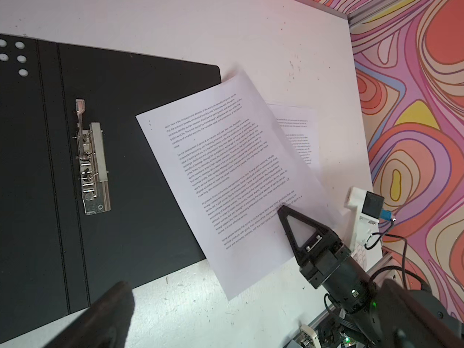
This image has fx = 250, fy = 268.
Q: Check whether the printed page @ (235,171) lies right of the TCP. Yes or no?
A: no
Q: For the metal clip, what's the left/right correction for the gripper in m?
A: 0.200 m to the left
Q: Tell me the along-axis distance from the gripper's tips to the black folder. Give it in m.
A: about 0.131 m
Q: Need the left-right offset of the black folder wrt the fingertips. Give it in m.
A: 0.257 m to the left
Q: Tell me how much farther the gripper must advance to line up with the printed page @ (235,171). Give it in m.
A: about 0.322 m
